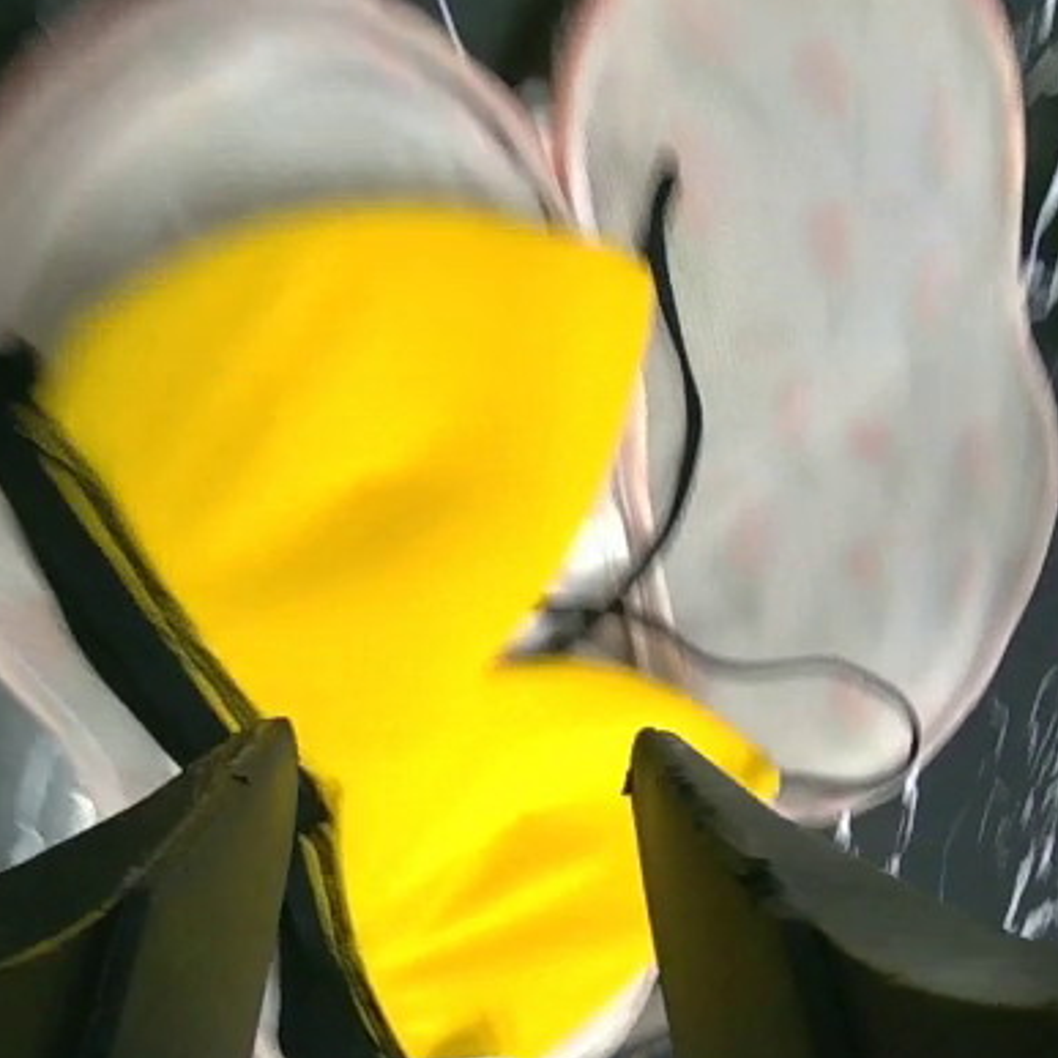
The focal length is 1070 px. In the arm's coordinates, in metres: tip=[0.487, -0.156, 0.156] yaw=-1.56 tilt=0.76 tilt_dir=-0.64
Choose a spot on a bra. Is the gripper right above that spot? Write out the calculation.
Bra: at (378, 455)
Going straight down, the gripper lands at: (239, 571)
Gap right in the image ≈ 0.033 m
Gap up in the image ≈ 0.024 m
Image right, in the arm's axes = (cos(yaw), sin(yaw)) = (cos(-1.56), sin(-1.56)) = (0.011, -1.000)
Image up, in the arm's axes = (-sin(yaw), cos(yaw)) = (1.000, 0.011)
Move = gap right × image right + gap up × image up = 0.033 × (0.011, -1.000) + 0.024 × (1.000, 0.011) = (0.024, -0.033) m
Goal = tip + move = (0.487, -0.156) + (0.024, -0.033) = (0.511, -0.189) m
Length of the move = √(0.024² + (-0.033)²) = 0.041 m
Lined up (within 0.02 m)? 0.041 ≥ 0.02, so no
